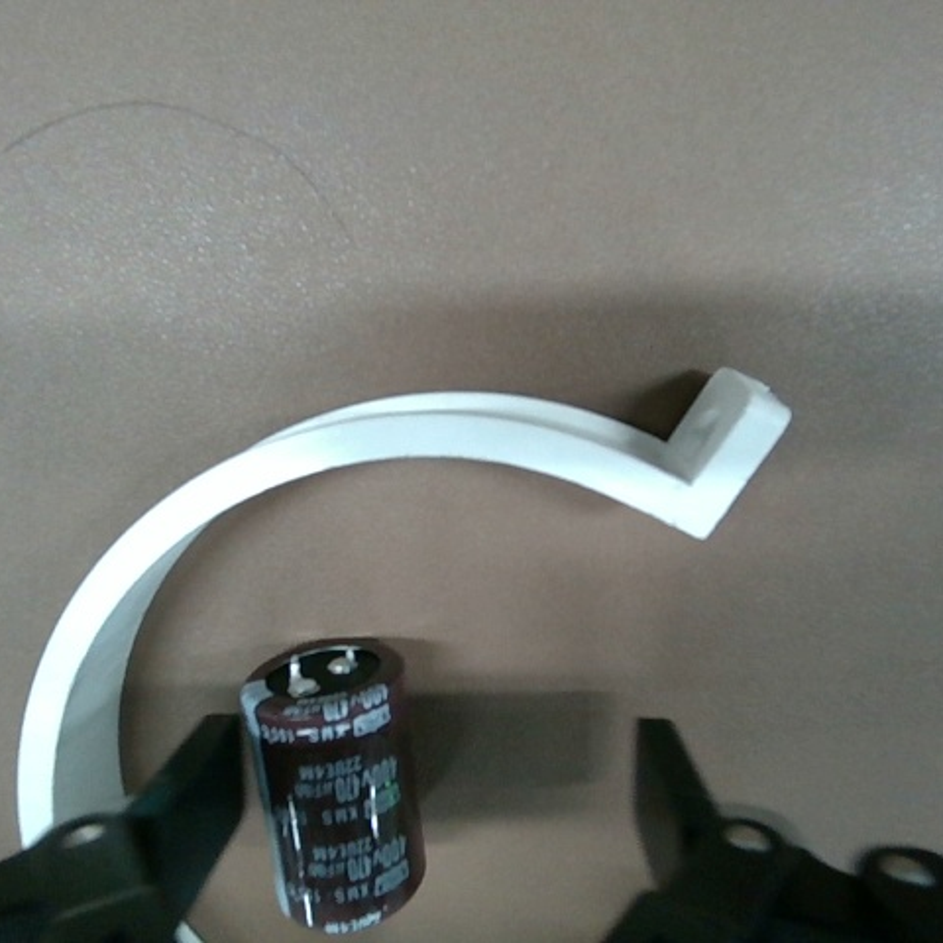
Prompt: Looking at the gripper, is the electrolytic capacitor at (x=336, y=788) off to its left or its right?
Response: For the electrolytic capacitor at (x=336, y=788), it's left.

